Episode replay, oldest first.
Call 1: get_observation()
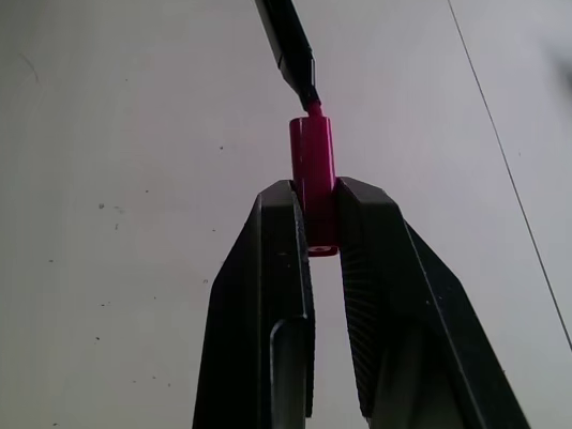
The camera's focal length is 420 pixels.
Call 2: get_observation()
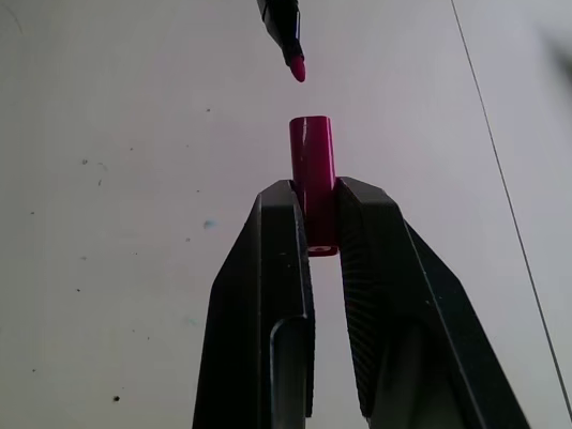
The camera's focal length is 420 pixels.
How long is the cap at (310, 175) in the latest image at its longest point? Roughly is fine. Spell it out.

Three centimetres

